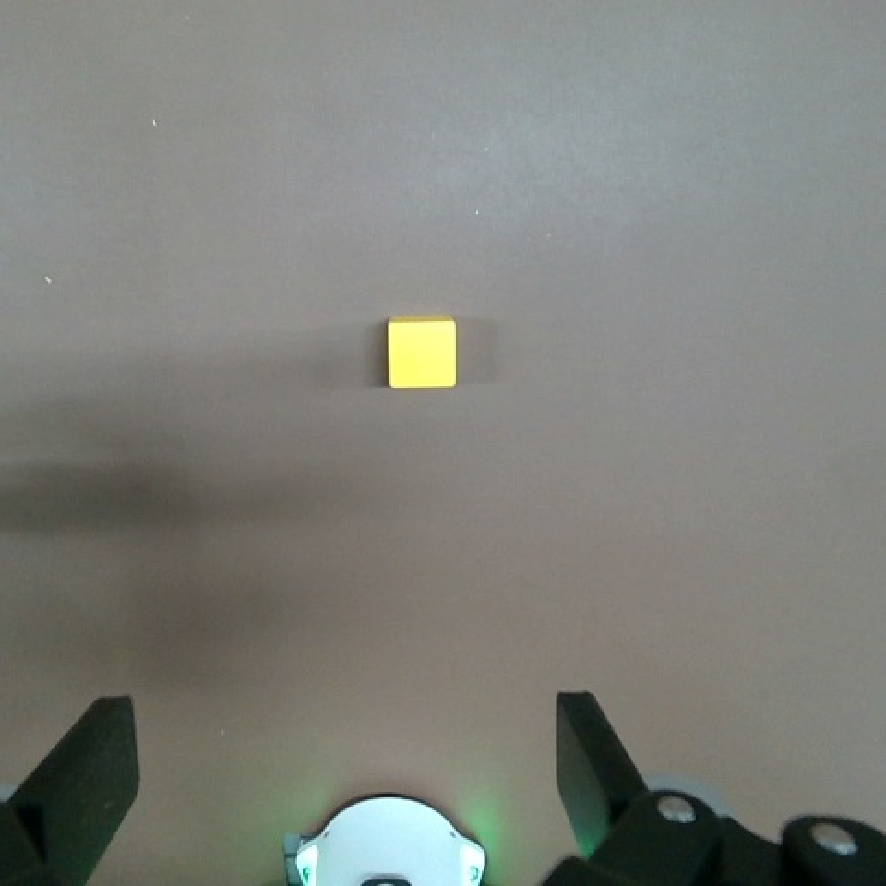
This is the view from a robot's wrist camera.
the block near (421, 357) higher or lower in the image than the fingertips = higher
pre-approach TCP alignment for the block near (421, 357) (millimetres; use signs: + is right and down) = (35, -82)
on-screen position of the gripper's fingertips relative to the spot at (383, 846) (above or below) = above
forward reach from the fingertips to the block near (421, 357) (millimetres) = 387
